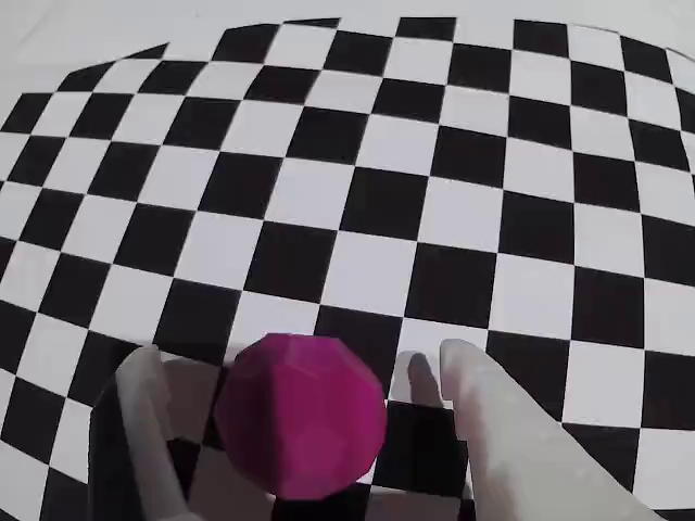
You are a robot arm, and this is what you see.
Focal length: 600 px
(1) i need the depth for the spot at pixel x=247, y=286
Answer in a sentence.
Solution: Measured from the camera, the spot at pixel x=247, y=286 is 14.4 cm away.
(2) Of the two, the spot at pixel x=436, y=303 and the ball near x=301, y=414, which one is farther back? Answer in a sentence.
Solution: Of the spot at pixel x=436, y=303 and the ball near x=301, y=414, the more distant from the viewpoint is the spot at pixel x=436, y=303.
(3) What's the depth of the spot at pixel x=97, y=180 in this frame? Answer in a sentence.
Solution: The range from the camera to the spot at pixel x=97, y=180 is 16.0 cm.
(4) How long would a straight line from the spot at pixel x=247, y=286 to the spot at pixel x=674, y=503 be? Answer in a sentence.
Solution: The 3D distance between the spot at pixel x=247, y=286 and the spot at pixel x=674, y=503 comes to 11.9 cm.
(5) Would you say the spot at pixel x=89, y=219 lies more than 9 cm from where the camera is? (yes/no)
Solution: Yes.
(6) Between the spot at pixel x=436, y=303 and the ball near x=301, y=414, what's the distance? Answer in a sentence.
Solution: A straight line from the spot at pixel x=436, y=303 to the ball near x=301, y=414 would be 5.2 cm long.
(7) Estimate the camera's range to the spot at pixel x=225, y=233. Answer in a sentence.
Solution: The z-distance from the camera to the spot at pixel x=225, y=233 is 15.1 cm.
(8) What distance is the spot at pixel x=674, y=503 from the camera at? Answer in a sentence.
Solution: The range from the camera to the spot at pixel x=674, y=503 is 11.4 cm.
